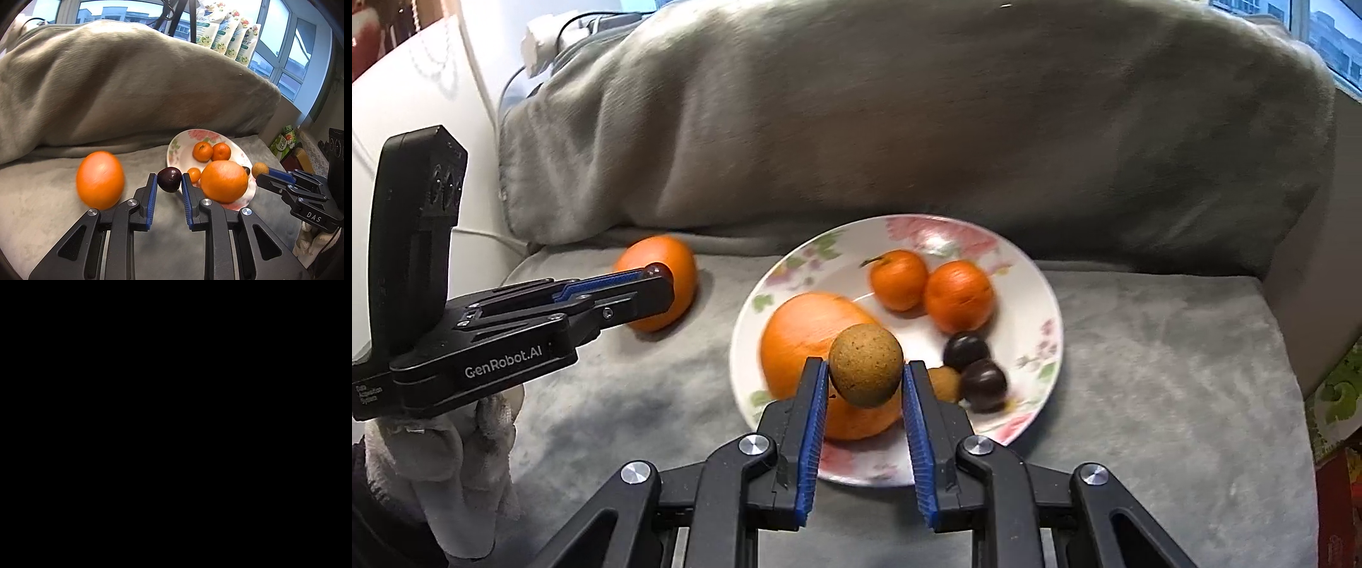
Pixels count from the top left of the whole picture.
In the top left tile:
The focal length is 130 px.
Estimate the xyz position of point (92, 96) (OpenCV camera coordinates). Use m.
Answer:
(-0.102, -0.061, 0.146)

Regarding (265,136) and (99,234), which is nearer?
(99,234)

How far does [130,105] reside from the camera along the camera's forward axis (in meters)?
0.17

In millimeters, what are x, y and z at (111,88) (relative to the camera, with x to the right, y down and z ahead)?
(-76, -71, 149)

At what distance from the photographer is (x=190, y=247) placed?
132 millimetres

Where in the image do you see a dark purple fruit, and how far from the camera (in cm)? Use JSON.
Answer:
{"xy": [169, 179], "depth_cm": 11.6}

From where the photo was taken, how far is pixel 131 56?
13.3 centimetres

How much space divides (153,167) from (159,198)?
0.05 m

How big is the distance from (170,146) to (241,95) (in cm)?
19.3

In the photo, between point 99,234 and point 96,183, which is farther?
point 96,183

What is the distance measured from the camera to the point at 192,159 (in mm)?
241

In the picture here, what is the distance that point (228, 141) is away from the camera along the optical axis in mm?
272

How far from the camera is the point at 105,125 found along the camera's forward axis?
0.578 feet

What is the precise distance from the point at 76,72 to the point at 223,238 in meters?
0.19

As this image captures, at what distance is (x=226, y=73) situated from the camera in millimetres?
194

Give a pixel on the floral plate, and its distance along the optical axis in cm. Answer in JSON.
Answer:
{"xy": [178, 148], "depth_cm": 23.0}

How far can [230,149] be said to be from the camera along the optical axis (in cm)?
24.0

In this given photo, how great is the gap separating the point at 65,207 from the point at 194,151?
0.23 metres

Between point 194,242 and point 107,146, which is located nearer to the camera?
point 194,242
